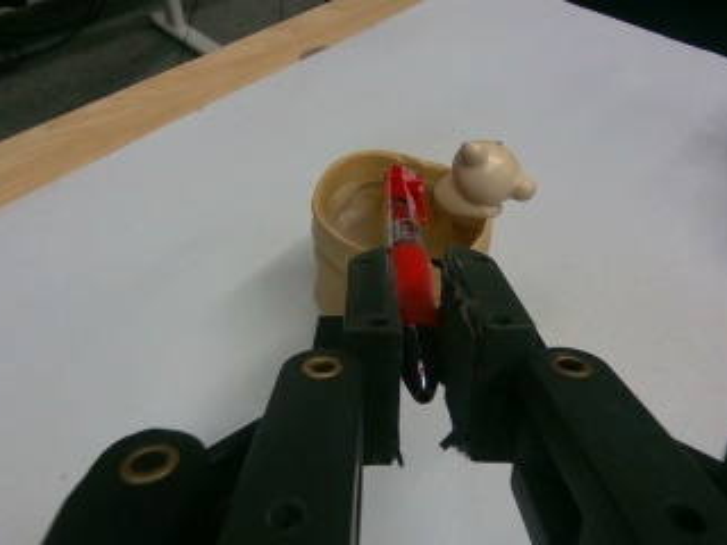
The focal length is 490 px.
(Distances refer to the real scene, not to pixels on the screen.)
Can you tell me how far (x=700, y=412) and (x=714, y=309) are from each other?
0.072m

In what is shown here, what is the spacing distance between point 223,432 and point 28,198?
0.681 ft

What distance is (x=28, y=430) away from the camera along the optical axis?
0.218 m

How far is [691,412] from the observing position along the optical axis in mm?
237

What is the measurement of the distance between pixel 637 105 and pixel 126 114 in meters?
0.424

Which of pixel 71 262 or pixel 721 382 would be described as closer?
pixel 721 382

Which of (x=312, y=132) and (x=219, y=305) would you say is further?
(x=312, y=132)

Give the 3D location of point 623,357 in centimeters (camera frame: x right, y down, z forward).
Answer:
(13.6, 4.5, 25.5)

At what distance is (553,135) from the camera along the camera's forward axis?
37.8 centimetres

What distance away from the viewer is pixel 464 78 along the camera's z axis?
0.425 m

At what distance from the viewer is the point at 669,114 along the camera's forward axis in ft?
1.329

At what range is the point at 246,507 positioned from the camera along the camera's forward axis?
0.163 feet

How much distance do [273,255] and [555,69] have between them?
0.324 metres

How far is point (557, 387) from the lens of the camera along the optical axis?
0.222 ft

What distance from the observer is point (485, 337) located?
0.250ft

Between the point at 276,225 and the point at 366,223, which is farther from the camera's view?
the point at 276,225

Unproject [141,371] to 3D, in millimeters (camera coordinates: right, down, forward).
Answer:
(-107, 48, 238)

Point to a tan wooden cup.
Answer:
(344,228)

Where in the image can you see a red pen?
(405, 235)
